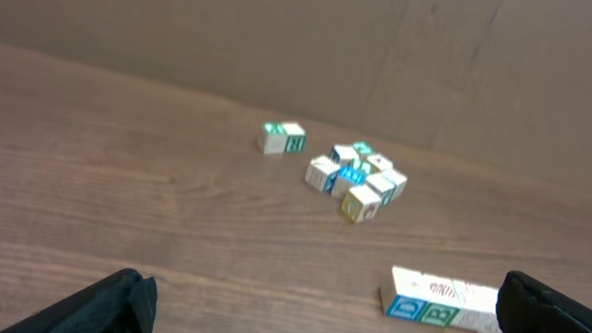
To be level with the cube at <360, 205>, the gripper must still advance 26.4 centimetres.
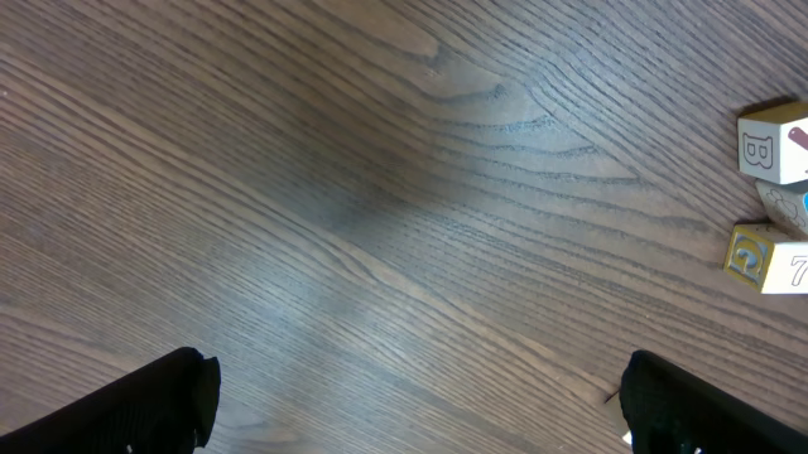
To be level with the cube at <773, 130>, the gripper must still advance 12.3 centimetres.
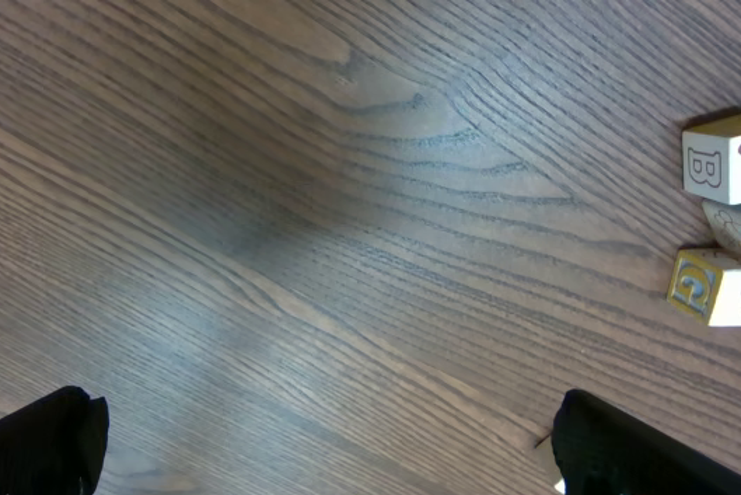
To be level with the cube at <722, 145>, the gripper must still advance 12.3 centimetres.
